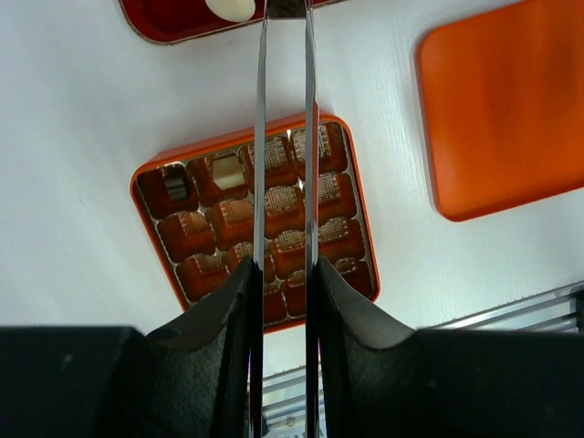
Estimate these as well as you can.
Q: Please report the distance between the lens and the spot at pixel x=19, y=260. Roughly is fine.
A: 0.36 metres
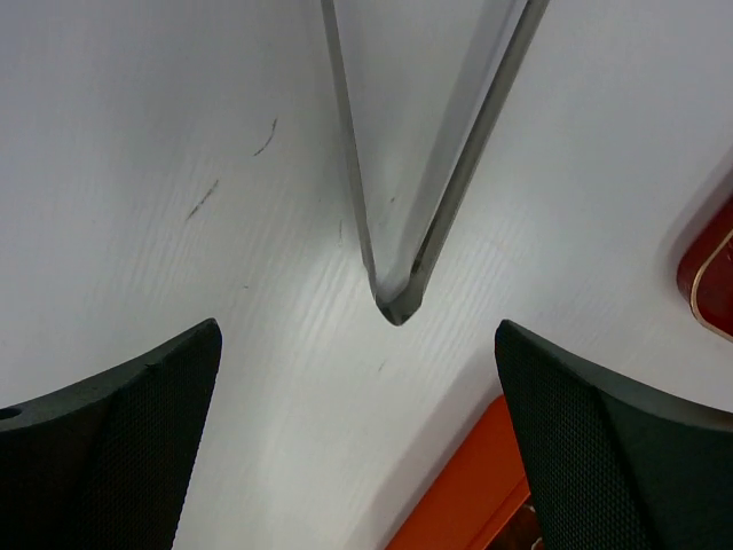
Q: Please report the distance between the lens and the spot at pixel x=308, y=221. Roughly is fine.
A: 0.21 metres
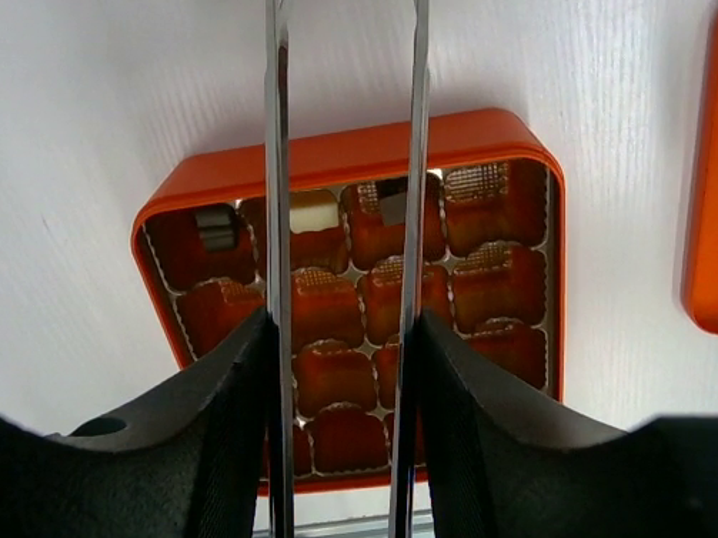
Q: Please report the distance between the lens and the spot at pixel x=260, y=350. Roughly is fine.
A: 0.11 metres
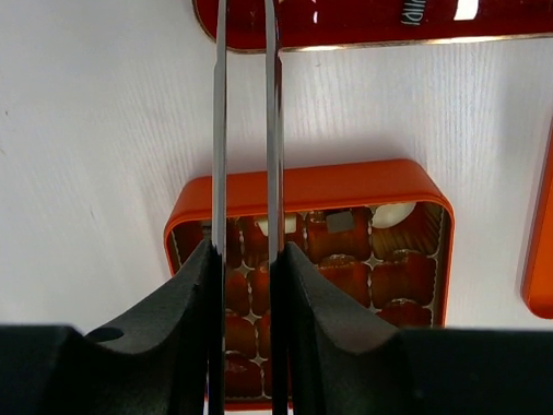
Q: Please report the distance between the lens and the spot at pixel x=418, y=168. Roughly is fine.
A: 0.30 metres
